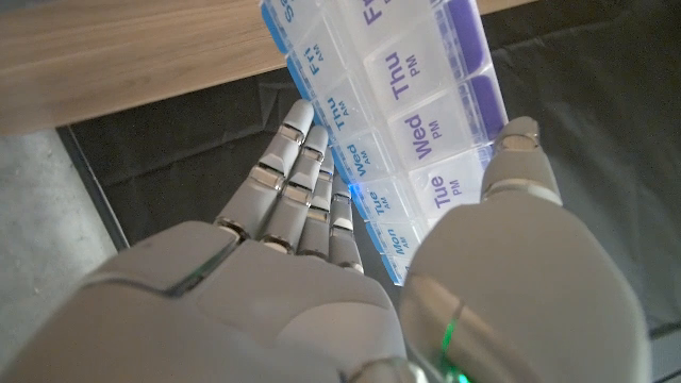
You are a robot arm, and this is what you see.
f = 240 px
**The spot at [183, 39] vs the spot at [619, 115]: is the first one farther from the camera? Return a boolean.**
false

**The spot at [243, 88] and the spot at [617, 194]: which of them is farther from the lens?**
the spot at [617, 194]

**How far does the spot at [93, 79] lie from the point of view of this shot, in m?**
0.321 metres

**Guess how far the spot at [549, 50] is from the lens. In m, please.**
0.518 metres

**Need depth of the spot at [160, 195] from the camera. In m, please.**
0.480 metres

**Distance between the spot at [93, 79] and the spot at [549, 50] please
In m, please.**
0.828 metres

